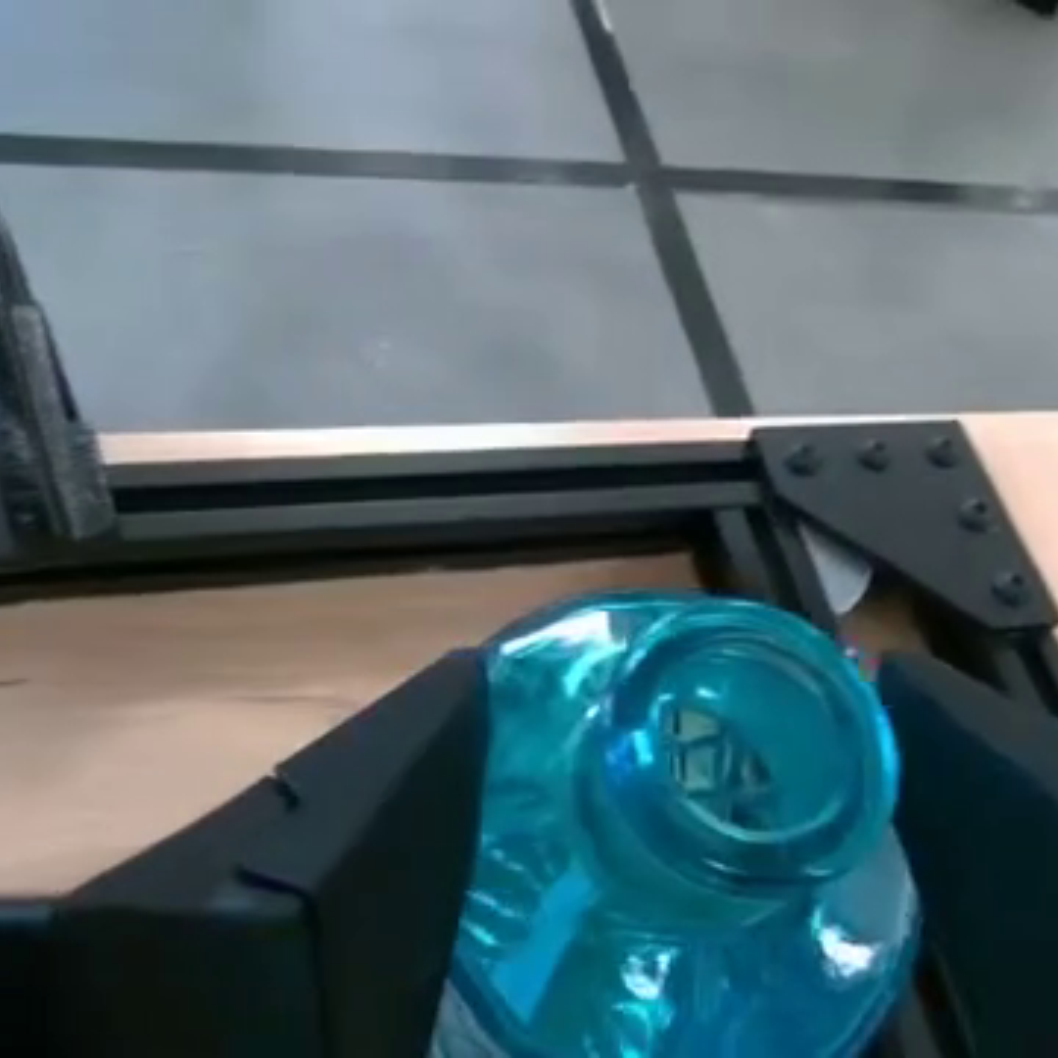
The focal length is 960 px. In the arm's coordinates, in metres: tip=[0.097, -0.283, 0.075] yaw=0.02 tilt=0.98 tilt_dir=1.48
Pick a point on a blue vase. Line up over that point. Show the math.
Blue vase: at (689, 915)
Spot straight below the gripper: (685, 690)
Error right in the picture ≈ 0.000 m
Error up in the picture ≈ -0.025 m
Picture right, in the arm's axes = (cos(yaw), sin(yaw)) = (cos(0.02), sin(0.02)) = (1.000, 0.020)
Picture up, in the arm's axes = (-sin(yaw), cos(yaw)) = (-0.020, 1.000)
Move = error right * picture right + error up * picture up = 0.000 * (1.000, 0.020) + (-0.025) * (-0.020, 1.000) = (0.001, -0.025) m
Goal = tip + move = (0.097, -0.283) + (0.001, -0.025) = (0.098, -0.308) m
Distance to move = sqrt(0.001^2 + (-0.025)^2) = 0.025 m
Already lined up (within 0.02 m)? 0.025 >= 0.02, so no
